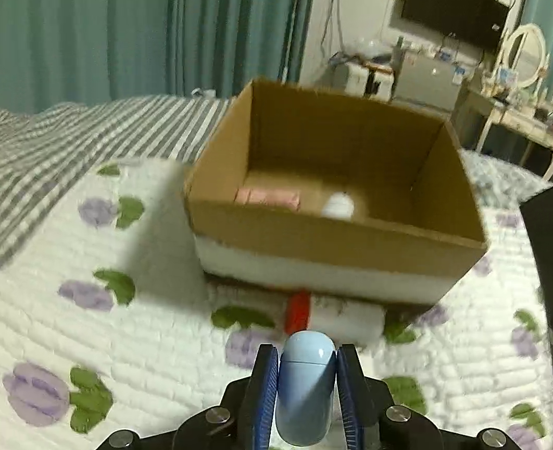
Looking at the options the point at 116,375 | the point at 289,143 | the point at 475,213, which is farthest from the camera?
the point at 289,143

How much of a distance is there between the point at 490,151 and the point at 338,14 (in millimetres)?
1428

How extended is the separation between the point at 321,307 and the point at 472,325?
0.506 feet

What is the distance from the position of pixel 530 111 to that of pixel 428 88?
2.663 feet

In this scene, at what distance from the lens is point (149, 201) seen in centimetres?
31.2

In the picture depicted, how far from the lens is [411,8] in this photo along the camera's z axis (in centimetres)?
157.0

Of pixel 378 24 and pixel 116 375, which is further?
pixel 378 24

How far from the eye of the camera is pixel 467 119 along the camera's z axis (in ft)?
5.965

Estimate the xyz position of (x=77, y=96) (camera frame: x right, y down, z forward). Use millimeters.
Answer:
(-836, -570, 1085)

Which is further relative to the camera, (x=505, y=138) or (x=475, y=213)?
(x=505, y=138)

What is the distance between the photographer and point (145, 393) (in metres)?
0.168

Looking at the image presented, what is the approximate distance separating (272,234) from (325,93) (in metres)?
0.188

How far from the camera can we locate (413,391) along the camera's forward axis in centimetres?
21.3

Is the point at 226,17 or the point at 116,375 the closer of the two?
the point at 116,375

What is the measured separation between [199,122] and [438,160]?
338 mm

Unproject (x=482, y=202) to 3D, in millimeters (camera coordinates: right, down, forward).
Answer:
(294, -42, 395)

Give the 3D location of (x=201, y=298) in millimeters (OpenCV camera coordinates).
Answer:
(-62, 58, 254)

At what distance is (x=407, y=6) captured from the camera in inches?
61.64

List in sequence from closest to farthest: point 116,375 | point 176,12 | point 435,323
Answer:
point 116,375 < point 435,323 < point 176,12

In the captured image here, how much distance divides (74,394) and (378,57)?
1.884 meters

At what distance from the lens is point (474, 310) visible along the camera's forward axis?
264mm

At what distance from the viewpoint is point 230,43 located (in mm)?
1914

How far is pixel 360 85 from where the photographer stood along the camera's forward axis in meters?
1.597
